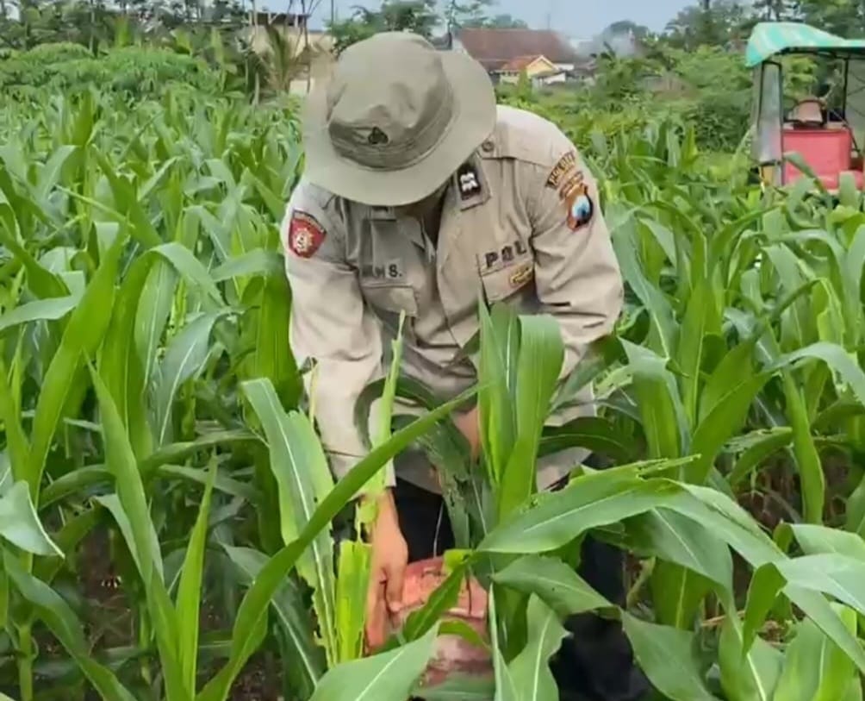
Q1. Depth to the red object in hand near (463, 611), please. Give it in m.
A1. 3.1 metres

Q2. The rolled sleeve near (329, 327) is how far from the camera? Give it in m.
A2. 3.3 metres

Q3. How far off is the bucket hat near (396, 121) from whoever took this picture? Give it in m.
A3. 3.1 metres

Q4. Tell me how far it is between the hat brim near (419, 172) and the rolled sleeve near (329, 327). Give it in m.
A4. 0.3 metres

